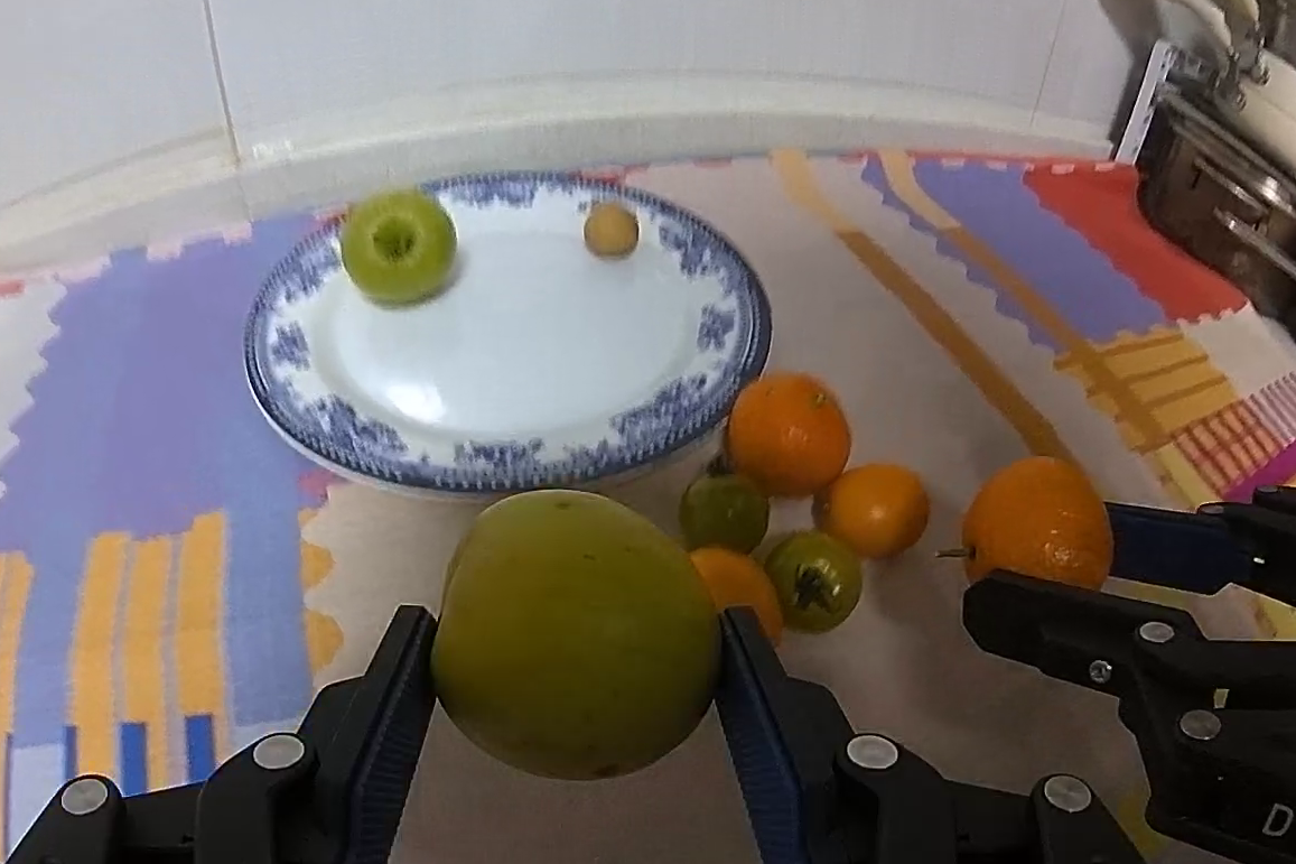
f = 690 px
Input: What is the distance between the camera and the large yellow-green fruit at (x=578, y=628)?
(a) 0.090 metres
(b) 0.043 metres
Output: a
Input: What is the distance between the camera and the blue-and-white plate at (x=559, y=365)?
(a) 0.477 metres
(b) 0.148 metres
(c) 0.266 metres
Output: c
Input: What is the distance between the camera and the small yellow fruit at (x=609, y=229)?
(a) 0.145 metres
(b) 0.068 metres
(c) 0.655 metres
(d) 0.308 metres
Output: d
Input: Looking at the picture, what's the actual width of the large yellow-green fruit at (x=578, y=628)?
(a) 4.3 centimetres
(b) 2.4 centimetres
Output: a
